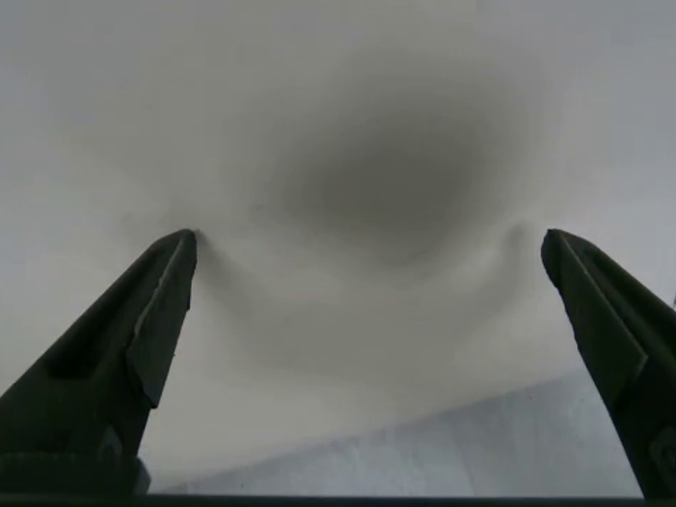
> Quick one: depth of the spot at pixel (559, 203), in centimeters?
Looks like 14.5 centimeters.
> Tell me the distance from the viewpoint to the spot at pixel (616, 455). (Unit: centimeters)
The spot at pixel (616, 455) sits about 55.8 centimeters away.
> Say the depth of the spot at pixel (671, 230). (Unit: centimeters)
I'd say 17.4 centimeters.
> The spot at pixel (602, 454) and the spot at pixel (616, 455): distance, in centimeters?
Just about 1.8 centimeters.
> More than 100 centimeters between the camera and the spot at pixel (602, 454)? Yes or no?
no
